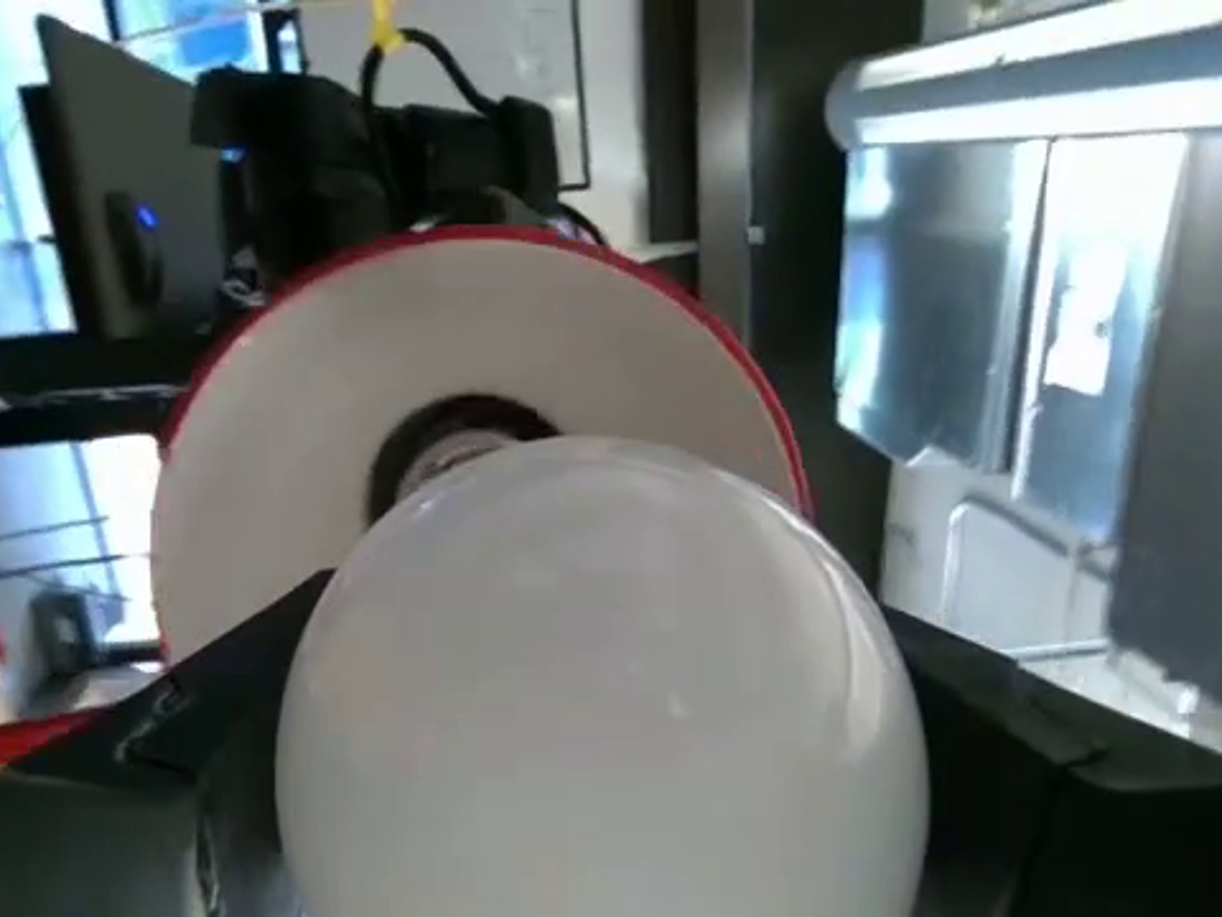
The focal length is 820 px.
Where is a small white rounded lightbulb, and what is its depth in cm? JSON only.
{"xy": [604, 734], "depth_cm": 6.5}
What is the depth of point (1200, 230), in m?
1.610
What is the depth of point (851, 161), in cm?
292.4
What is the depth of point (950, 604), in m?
3.256
